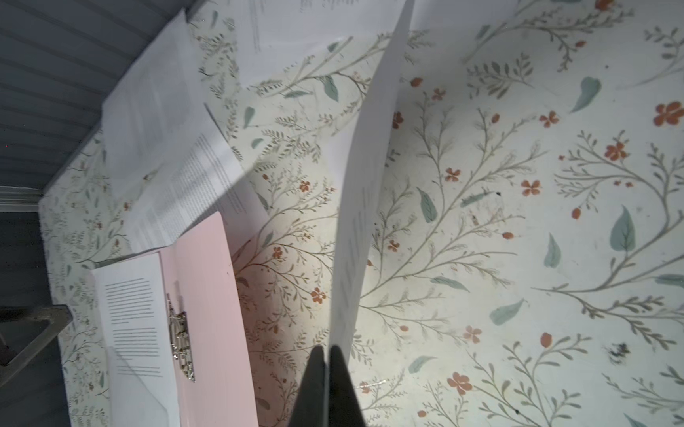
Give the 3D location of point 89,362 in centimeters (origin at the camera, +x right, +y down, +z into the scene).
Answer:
(-54.5, 30.1, 54.8)

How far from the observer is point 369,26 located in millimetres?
295

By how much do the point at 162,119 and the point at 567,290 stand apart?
58.3cm

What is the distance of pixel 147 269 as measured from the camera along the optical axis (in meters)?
0.46

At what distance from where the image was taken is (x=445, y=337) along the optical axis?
26.4cm

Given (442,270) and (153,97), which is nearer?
(442,270)

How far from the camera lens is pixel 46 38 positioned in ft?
1.30

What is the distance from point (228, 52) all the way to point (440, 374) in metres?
0.47

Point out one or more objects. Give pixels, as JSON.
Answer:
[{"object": "white printed paper sheet", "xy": [366, 184]}]

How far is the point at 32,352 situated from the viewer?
0.21 metres

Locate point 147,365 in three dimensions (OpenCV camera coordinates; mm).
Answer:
(-350, 256, 462)

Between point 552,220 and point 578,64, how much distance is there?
0.12 m

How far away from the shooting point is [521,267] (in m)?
0.24

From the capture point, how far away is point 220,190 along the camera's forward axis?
15.32 inches

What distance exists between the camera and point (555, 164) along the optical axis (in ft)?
0.75

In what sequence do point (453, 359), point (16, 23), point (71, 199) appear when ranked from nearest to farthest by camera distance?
point (453, 359), point (16, 23), point (71, 199)

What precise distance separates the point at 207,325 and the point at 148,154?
0.32 meters

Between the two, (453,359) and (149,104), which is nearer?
(453,359)
